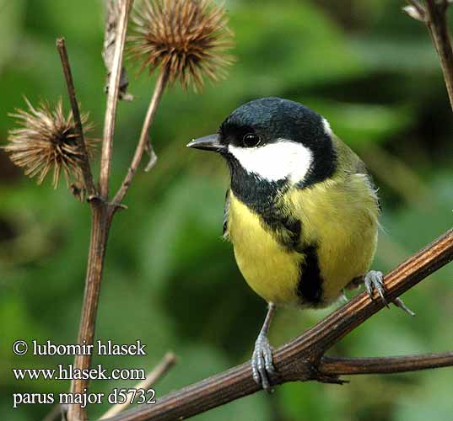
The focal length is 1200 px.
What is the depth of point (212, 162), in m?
0.520
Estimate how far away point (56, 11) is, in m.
0.550
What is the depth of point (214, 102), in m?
0.526
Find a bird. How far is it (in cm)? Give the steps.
Location: (296, 210)
Opposite edges: (271, 97), (271, 387)
Span in the image = 387 - 97 = 290 px
Actual span ≈ 10.6 cm
Distance from the camera = focal length * actual span / span in the image = 1200 * 10.6 / 290 = 43.9 cm
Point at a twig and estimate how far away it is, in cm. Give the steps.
Location: (76, 119)
Opposite edges: (61, 38), (91, 196)
Span in the image = sqrt((91 - 61)^2 + (196 - 38)^2) = 161 px
Actual span ≈ 4.5 cm
Distance from the camera = focal length * actual span / span in the image = 1200 * 4.5 / 161 = 33.5 cm
